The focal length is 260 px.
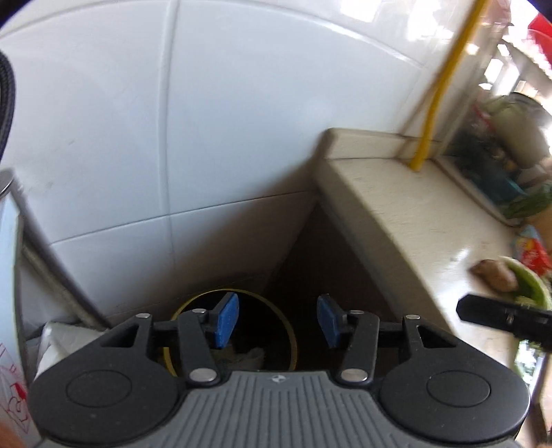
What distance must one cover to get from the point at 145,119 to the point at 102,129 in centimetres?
4.0

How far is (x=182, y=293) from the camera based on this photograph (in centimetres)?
45.5

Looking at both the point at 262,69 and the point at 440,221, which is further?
the point at 440,221

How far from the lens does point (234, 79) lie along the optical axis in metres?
0.198

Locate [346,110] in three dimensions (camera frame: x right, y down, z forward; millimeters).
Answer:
(90, -160, 288)

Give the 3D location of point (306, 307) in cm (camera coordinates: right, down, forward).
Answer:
(6.2, 14.1, 49.6)

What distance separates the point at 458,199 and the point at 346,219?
0.269 meters

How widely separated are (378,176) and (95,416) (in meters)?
0.371

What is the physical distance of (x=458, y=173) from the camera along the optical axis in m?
0.448

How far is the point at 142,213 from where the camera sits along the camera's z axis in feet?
0.882

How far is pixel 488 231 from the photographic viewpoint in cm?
36.5

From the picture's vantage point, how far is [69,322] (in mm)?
336

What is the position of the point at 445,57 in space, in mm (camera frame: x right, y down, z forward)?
(266, -282, 258)

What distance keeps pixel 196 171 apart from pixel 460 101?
0.507 metres

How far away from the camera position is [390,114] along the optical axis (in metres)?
0.327

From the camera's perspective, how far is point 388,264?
0.883 feet

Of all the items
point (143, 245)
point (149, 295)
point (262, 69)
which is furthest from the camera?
point (149, 295)

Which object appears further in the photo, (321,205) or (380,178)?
(321,205)

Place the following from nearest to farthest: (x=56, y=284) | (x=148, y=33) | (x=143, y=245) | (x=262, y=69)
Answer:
(x=148, y=33), (x=262, y=69), (x=56, y=284), (x=143, y=245)

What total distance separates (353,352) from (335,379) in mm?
14

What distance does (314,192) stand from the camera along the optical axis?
0.393m

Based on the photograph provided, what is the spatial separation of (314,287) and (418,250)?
231 millimetres

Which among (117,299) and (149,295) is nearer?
(117,299)
